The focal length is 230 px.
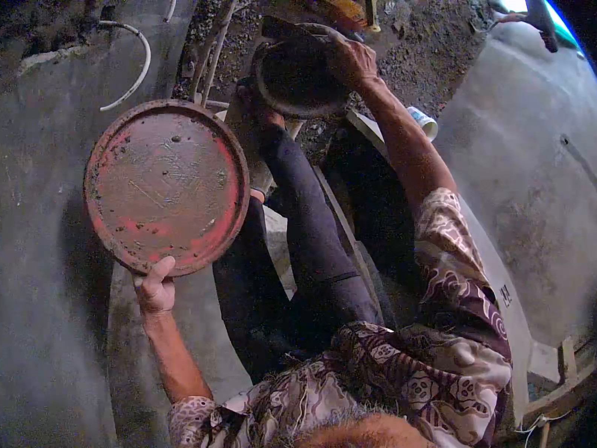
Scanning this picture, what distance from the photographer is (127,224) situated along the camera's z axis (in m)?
0.28

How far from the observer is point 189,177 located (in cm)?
36.2

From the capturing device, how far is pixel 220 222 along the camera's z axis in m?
0.41

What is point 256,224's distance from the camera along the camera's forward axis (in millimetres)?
520

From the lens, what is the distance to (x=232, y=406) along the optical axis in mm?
218

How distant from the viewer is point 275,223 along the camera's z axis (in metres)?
0.49

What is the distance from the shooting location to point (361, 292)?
0.42 metres
